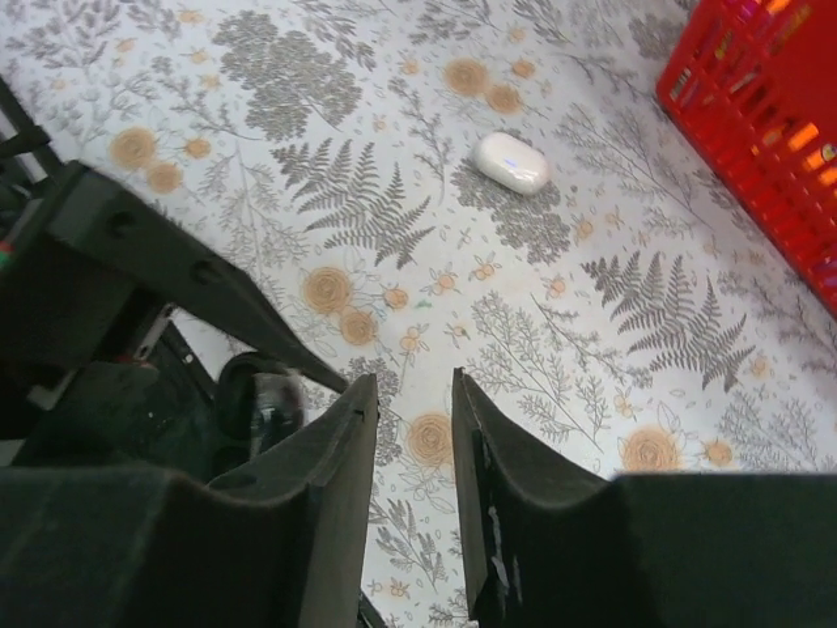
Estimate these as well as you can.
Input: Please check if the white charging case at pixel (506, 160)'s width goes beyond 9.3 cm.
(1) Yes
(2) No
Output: 2
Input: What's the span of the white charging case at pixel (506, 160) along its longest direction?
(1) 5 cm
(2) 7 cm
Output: 2
